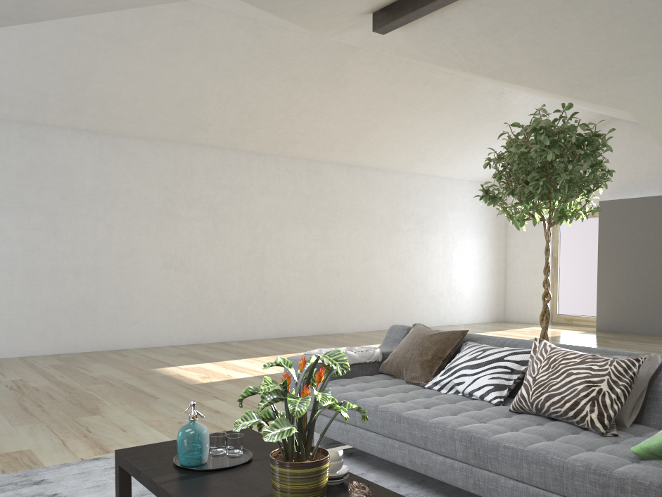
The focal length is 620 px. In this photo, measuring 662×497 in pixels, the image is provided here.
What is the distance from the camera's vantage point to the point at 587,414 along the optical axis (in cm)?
243

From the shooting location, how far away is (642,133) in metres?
10.4

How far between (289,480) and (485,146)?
9656 millimetres

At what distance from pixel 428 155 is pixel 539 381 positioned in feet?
27.4

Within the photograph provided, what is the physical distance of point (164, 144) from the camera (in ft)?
28.5

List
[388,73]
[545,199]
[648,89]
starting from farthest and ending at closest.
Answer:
[388,73] > [648,89] > [545,199]

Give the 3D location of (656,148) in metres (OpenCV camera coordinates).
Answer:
(5.34, -1.63, 10.15)

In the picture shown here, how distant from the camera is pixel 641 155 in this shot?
1036 centimetres

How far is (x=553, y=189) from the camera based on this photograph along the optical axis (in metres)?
3.82

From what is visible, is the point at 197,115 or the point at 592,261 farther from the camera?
the point at 592,261

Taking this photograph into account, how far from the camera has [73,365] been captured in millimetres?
6924

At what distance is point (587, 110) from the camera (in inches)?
407

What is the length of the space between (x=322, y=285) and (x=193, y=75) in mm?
3903

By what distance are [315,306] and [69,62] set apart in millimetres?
4882

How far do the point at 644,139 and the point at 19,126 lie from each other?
927 centimetres

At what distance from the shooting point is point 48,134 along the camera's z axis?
25.8ft

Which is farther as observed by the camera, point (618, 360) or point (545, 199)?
point (545, 199)

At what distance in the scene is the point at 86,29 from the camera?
6537mm

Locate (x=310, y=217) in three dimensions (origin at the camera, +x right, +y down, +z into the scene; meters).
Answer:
(-0.32, -0.49, 9.97)

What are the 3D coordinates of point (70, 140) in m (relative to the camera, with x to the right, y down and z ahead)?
(-3.19, -1.31, 8.00)

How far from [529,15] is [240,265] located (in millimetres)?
5208

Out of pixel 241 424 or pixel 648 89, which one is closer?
pixel 241 424

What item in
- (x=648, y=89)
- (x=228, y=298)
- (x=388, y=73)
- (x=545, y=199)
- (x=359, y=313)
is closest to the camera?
(x=545, y=199)
